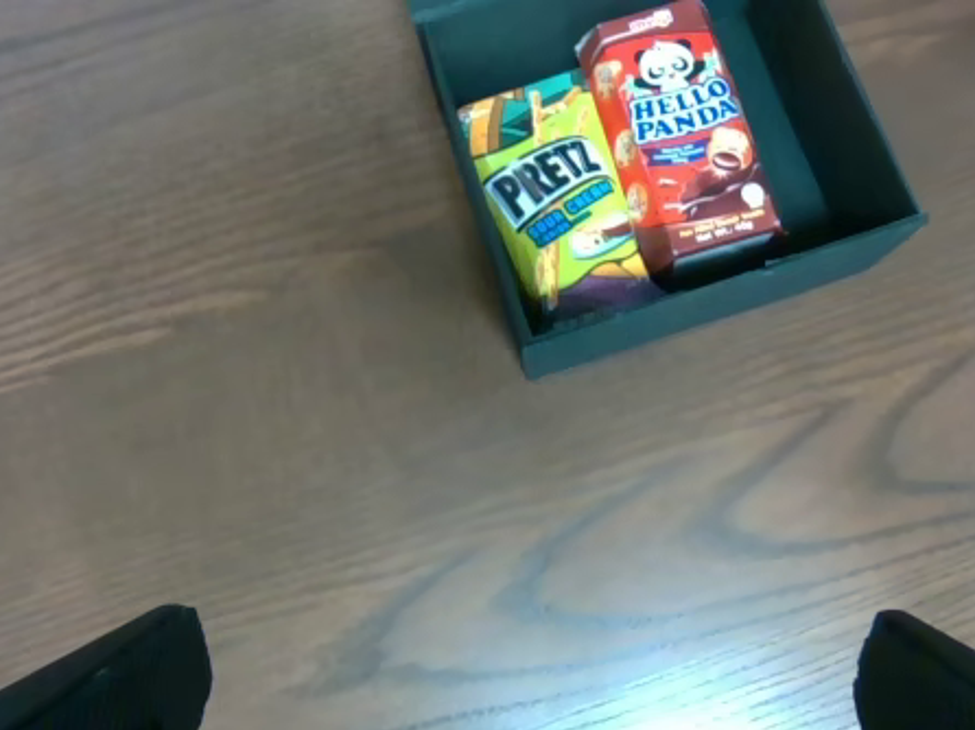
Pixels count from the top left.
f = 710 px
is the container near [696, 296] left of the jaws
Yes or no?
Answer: No
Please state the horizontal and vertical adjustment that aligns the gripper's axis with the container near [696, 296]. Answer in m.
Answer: Right 0.079 metres; down 0.033 metres
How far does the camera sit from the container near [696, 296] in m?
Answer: 0.331 metres
